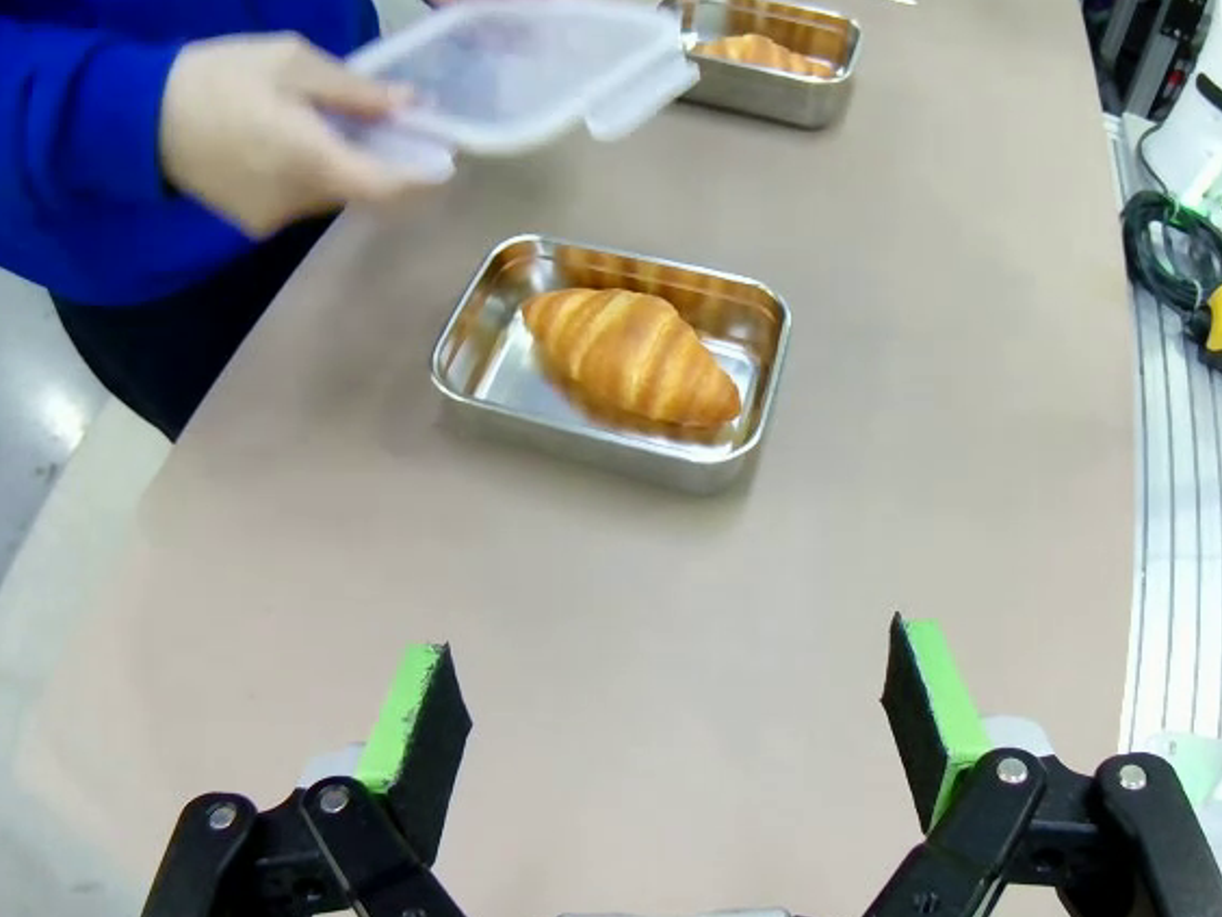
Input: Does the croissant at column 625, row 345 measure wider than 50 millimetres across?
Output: Yes
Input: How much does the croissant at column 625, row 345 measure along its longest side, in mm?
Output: 130 millimetres
